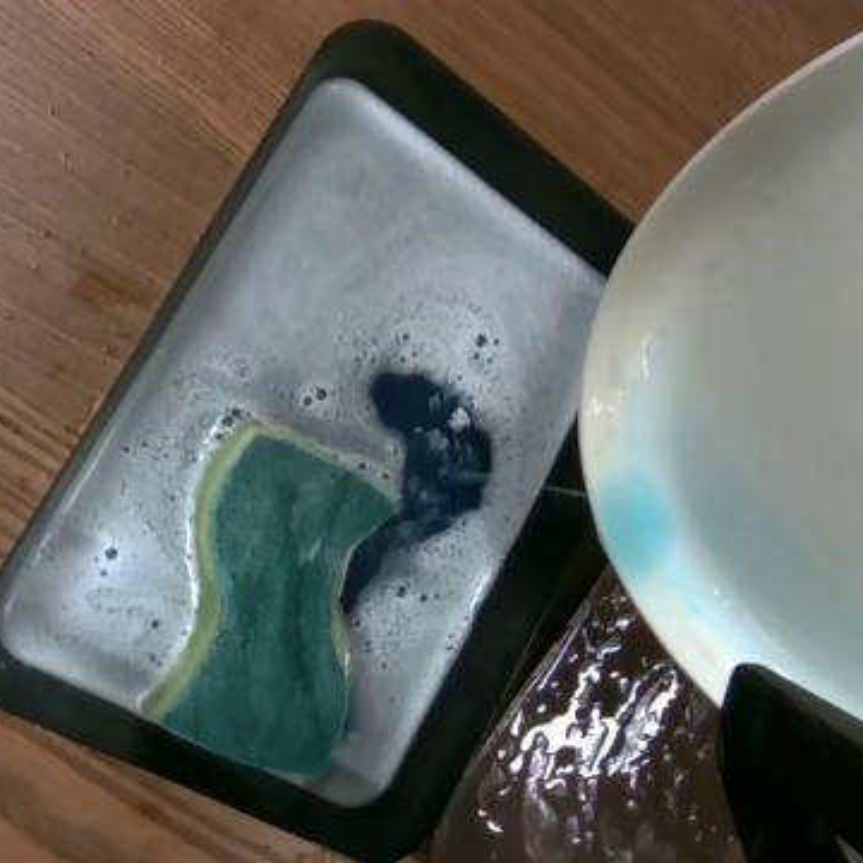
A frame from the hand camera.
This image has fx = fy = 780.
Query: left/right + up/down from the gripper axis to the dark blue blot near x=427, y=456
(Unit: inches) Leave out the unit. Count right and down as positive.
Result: [1.6, 3.2]
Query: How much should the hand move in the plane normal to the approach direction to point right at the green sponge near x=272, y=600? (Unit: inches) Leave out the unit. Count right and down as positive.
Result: [-0.9, 4.4]
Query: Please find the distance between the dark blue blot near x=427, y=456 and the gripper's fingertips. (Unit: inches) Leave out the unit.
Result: 9.4
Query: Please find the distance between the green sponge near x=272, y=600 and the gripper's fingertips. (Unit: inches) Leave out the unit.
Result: 7.8
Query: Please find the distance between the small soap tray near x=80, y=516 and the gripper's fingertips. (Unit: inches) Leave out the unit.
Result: 8.3
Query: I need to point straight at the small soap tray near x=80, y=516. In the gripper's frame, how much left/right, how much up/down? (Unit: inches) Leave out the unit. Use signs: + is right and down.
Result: [-3.6, 3.2]
